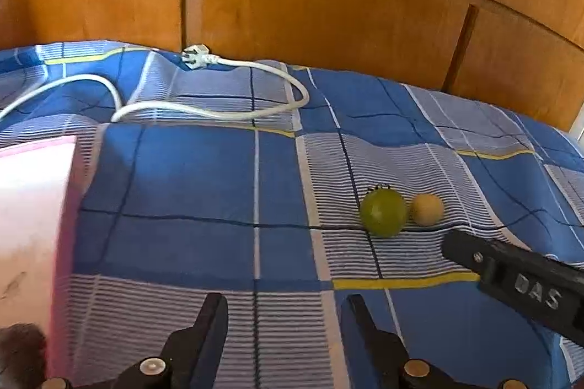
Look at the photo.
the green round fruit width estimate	3.3 centimeters
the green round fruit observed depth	21.8 centimeters
